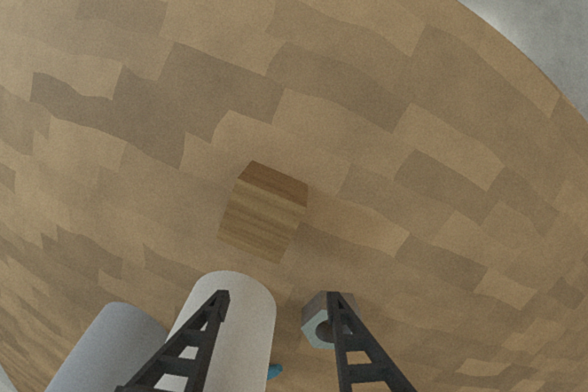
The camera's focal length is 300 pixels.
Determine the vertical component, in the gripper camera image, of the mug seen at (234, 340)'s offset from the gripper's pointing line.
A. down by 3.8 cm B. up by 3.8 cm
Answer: A
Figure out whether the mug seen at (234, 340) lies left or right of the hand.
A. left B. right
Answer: A
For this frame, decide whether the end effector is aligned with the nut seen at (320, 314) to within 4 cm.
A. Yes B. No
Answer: B
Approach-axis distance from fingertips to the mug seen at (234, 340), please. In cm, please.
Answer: 0.9 cm
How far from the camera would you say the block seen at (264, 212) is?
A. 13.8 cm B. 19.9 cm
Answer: A
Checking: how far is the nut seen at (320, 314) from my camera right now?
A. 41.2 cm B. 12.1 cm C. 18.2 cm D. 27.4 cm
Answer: C
